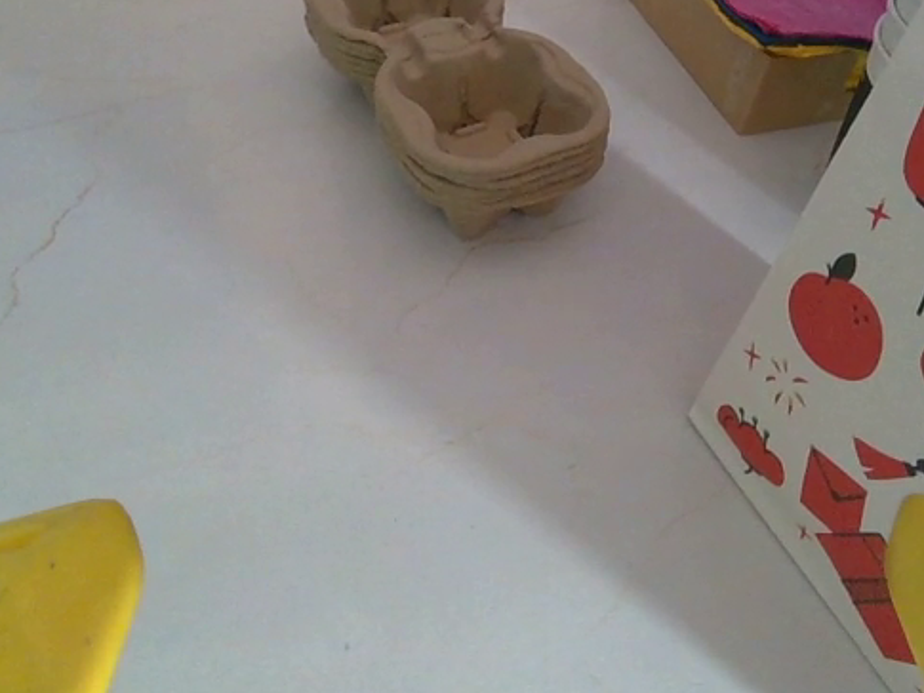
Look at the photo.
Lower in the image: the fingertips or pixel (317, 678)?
Pixel (317, 678)
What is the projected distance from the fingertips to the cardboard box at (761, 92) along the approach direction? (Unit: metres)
Approx. 0.376 metres
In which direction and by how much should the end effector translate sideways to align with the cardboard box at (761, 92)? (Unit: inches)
6.0 inches right
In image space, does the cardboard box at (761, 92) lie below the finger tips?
No
